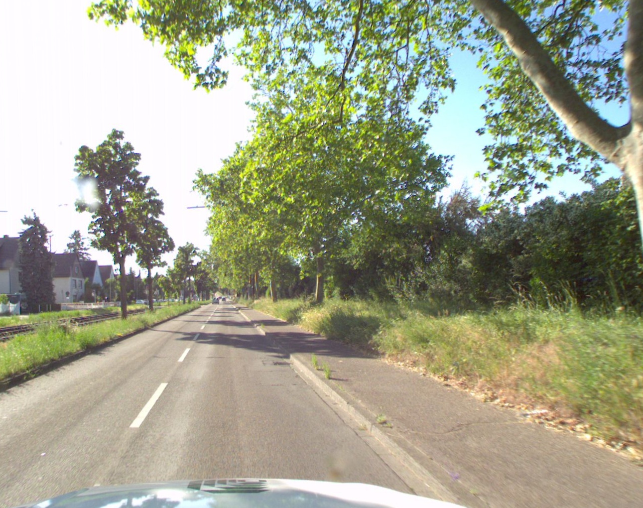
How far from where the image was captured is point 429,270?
25.1m

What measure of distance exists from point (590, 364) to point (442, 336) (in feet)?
12.5

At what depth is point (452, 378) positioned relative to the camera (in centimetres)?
792

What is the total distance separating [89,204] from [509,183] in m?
18.7

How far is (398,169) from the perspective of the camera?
9.70 m

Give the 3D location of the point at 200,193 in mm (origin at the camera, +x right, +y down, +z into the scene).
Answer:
(-6035, -2912, 23219)

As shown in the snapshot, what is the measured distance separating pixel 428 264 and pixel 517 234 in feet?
24.9

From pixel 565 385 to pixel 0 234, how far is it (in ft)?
255

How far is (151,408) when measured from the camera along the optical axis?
6.20 m

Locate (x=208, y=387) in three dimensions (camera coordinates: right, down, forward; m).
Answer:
(-1.92, 2.22, 7.78)

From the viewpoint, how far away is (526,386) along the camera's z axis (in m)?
6.02

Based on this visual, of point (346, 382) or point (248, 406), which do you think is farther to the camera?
point (346, 382)

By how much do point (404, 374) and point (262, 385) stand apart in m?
2.42

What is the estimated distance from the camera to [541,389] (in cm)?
594

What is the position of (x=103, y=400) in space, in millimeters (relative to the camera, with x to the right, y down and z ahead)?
(-3270, 2163, 6618)

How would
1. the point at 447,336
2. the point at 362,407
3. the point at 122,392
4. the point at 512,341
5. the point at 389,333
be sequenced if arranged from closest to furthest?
1. the point at 362,407
2. the point at 122,392
3. the point at 512,341
4. the point at 447,336
5. the point at 389,333

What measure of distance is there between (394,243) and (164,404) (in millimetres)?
22227

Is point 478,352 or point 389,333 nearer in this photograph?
point 478,352

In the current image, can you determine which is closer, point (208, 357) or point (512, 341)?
point (512, 341)

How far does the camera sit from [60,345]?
36.2 ft

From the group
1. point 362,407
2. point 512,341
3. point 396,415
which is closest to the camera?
point 396,415

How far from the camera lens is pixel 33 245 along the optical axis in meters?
60.9

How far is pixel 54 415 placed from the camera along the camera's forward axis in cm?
561
